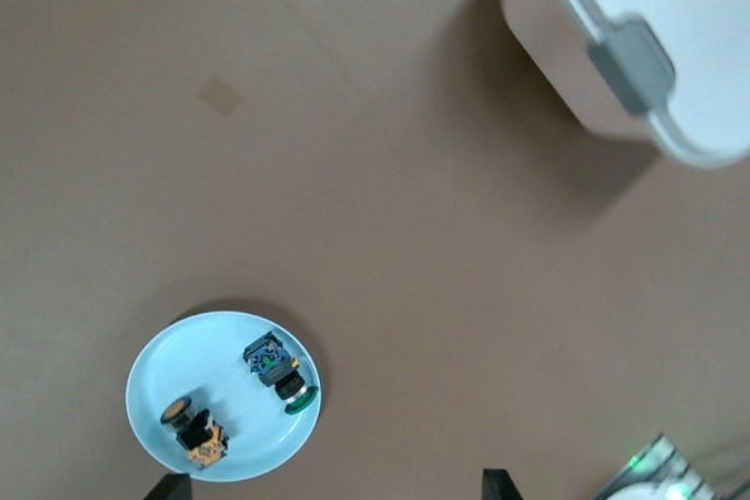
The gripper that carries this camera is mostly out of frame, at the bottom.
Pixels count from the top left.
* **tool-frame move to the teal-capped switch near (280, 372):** left: 3.0in, down: 1.5in and forward: 11.9in
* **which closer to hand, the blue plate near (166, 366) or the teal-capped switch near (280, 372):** the teal-capped switch
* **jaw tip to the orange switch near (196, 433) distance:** 13.8in
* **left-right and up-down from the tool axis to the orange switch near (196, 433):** left: 6.2in and down: 3.8in
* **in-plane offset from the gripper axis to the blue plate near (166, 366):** left: 7.4in and down: 1.3in
